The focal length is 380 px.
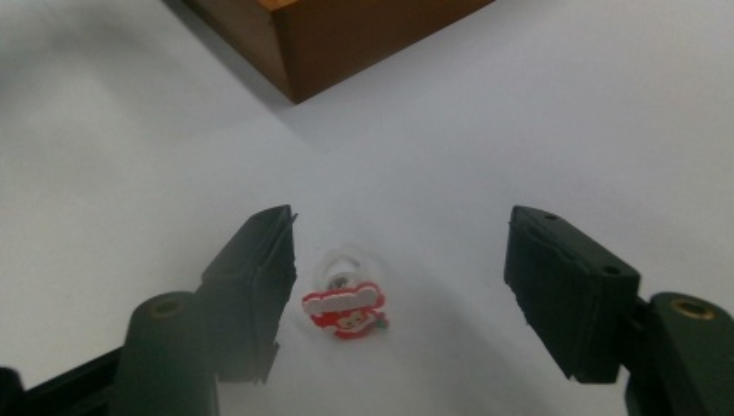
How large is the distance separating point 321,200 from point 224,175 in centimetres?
4.9

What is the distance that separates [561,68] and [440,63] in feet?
0.214

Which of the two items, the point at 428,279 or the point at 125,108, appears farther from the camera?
the point at 125,108

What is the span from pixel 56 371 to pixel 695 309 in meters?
0.178

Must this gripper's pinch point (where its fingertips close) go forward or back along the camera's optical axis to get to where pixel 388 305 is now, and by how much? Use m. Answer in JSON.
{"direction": "forward", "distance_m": 0.021}

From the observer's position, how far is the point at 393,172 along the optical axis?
16.8cm

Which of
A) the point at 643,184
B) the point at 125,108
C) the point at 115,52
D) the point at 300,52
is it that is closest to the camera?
the point at 643,184

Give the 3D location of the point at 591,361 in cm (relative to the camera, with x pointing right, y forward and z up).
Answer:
(4.3, 7.1, -2.9)

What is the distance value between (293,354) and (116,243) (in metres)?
0.092

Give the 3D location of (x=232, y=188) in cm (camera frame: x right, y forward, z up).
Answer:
(-6.0, 16.9, 0.9)

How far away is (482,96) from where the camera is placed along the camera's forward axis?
0.639ft

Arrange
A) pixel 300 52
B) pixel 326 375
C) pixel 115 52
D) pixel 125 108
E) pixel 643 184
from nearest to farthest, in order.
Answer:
pixel 326 375
pixel 643 184
pixel 300 52
pixel 125 108
pixel 115 52

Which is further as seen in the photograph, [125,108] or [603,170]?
[125,108]

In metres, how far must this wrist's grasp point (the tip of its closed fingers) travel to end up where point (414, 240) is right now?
0.037

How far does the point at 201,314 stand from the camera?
64mm

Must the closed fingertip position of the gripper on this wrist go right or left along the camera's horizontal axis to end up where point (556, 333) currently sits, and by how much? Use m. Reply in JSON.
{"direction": "right", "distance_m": 0.031}

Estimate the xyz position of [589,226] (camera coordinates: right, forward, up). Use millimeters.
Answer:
(87, 146, -7)

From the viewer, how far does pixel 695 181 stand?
0.509ft

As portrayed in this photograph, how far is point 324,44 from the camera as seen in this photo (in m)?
0.185

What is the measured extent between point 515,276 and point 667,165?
12.0 centimetres

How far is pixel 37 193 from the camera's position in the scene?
0.572ft

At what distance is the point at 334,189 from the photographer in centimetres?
16.5

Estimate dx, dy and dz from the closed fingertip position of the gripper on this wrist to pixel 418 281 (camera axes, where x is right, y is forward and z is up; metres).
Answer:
(0.010, 0.025, -0.021)

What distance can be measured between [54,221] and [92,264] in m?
0.035

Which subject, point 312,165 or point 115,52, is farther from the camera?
point 115,52

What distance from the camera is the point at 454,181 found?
16.3 cm

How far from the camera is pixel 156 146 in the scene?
0.188 metres
